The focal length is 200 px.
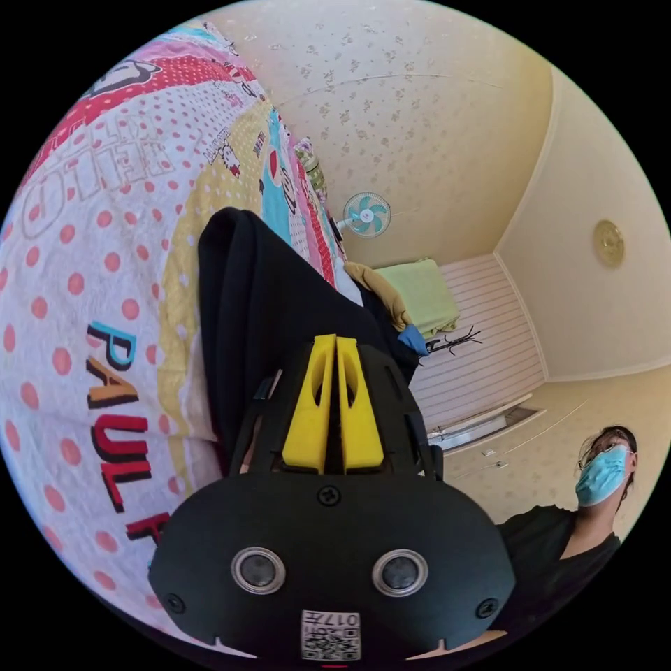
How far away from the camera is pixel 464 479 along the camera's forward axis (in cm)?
103.9

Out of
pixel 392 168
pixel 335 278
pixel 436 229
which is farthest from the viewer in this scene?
pixel 436 229

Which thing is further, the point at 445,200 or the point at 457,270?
the point at 457,270

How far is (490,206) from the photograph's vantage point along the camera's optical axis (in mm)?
1637

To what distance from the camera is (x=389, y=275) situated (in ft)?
8.085

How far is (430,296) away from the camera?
2375 mm

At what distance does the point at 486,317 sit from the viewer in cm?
236.1

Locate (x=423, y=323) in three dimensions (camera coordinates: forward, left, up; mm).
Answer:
(2318, -1039, 241)

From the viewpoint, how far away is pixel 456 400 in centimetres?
222.0

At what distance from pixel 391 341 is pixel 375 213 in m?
1.208

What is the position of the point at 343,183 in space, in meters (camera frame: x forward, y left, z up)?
(1.341, -0.034, 1.334)

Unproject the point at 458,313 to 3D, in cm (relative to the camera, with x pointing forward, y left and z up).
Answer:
(227.4, -153.7, 37.8)

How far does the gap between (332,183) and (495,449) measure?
2598 millimetres

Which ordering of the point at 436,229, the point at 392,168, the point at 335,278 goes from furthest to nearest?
the point at 436,229
the point at 392,168
the point at 335,278

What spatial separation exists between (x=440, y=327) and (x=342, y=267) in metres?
2.017

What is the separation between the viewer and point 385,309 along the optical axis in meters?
0.789

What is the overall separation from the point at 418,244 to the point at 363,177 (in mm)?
1238

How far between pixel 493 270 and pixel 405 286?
167.6cm

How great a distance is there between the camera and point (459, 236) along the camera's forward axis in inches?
84.54

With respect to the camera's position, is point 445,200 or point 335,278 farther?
point 445,200

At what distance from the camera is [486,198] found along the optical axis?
1.533m

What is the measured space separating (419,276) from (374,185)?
138.9cm
